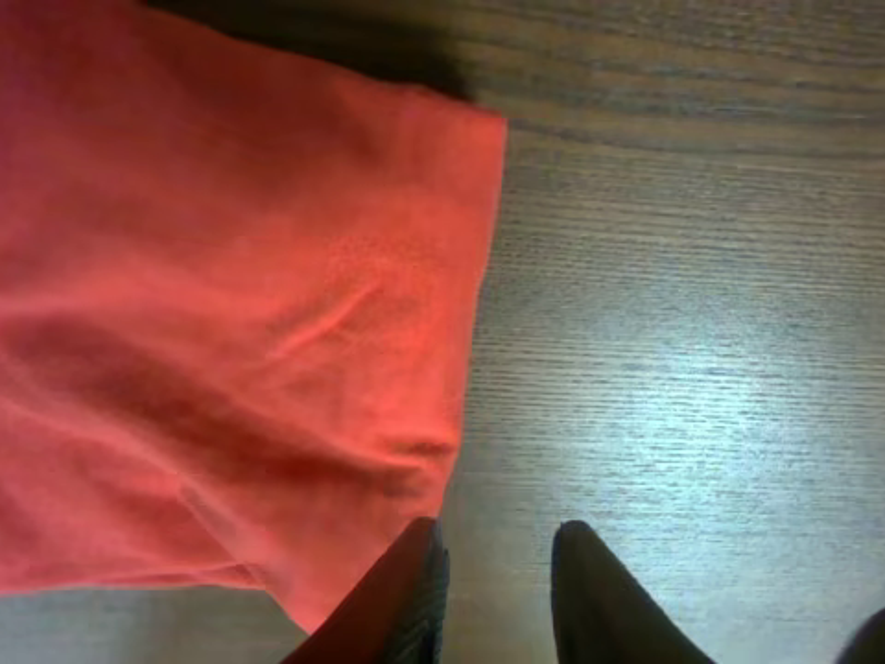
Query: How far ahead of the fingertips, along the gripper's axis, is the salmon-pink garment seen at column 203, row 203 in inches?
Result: 3.2 in
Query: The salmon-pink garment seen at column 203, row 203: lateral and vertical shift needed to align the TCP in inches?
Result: left: 3.0 in and up: 1.4 in
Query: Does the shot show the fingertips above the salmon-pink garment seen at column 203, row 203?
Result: no
